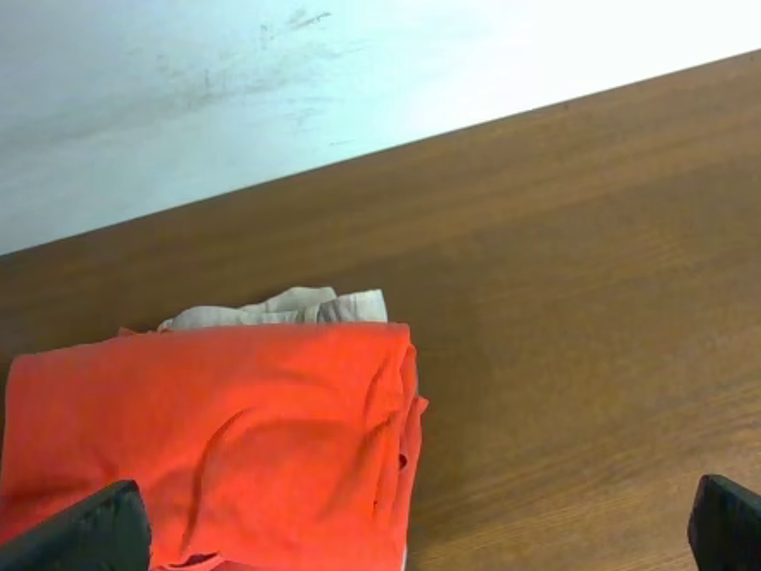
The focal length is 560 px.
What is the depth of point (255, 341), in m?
0.357
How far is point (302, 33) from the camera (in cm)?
51.4
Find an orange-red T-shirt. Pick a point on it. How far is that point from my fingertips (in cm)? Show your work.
Where the fingertips would meet: at (418, 508), depth ≈ 9.5 cm
Orange-red T-shirt: at (216, 449), depth ≈ 32.5 cm
Forward = object depth - fingertip depth = 32.5 - 9.5 = 23.0 cm
Right of the fingertips ≈ -12.0 cm
Down from the fingertips ≈ 4.7 cm
Straight-line distance = √(forward² + right² + down²) = √(23.0² + (-12.0)² + 4.7²) = 26.4 cm
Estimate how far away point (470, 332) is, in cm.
51.4
